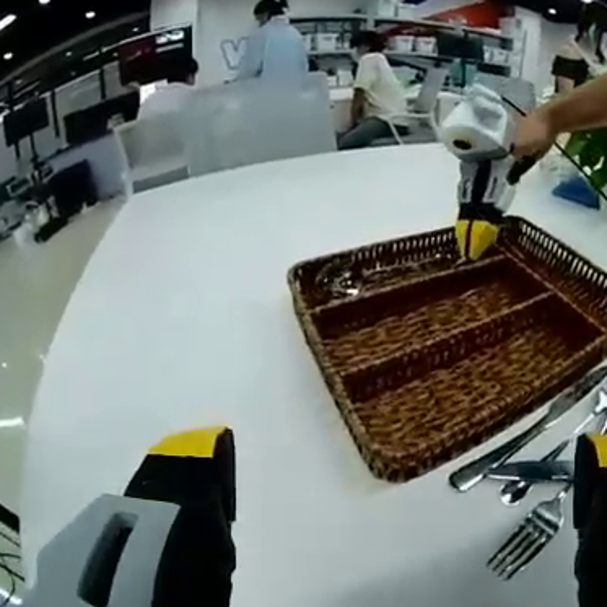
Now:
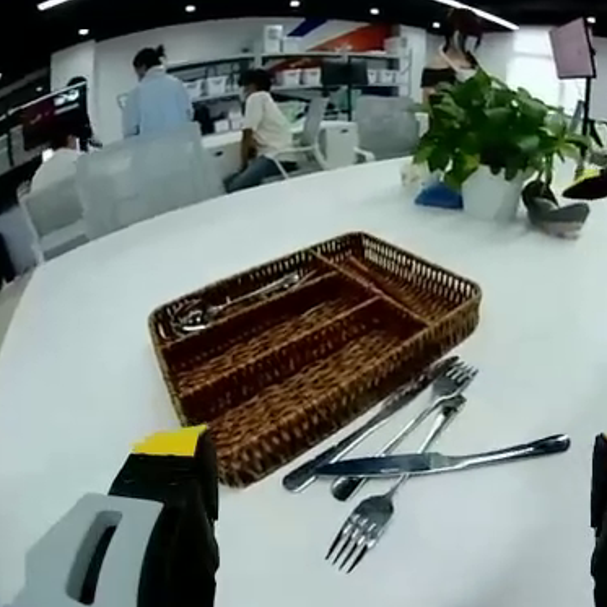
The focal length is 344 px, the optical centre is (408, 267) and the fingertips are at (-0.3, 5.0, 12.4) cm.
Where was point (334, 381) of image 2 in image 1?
[503, 375]
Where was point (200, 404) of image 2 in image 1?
[359, 382]
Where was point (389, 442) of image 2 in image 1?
[554, 447]
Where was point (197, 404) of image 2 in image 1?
[356, 382]
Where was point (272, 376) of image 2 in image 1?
[440, 360]
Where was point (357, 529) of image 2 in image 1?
[526, 535]
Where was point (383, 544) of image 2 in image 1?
[545, 550]
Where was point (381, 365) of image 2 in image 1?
[566, 367]
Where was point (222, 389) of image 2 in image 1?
[386, 369]
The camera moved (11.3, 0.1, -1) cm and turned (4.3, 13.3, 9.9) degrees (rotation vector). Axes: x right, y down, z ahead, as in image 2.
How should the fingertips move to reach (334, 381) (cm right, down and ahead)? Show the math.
Match in image 1: (503, 375)
Lens distortion: too large to triangulate
Estimated depth ~ 33.0 cm
Right of the camera ~ -7.5 cm
Down from the camera ~ 11.6 cm
From the fingertips = (right, down, depth) - fingertips = (-7.5, 11.6, 33.0) - (-0.3, 5.0, 12.4) = (-7.2, 6.6, 20.6) cm
Is that point where the fingertips would close? no
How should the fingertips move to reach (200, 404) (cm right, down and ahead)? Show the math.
Match in image 1: (359, 382)
Lens distortion: too large to triangulate
Estimated depth ~ 26.3 cm
Right of the camera ~ -19.6 cm
Down from the camera ~ 12.9 cm
From the fingertips = (right, down, depth) - fingertips = (-19.6, 12.9, 26.3) - (-0.3, 5.0, 12.4) = (-19.3, 7.9, 13.9) cm
Is that point where the fingertips would close? no
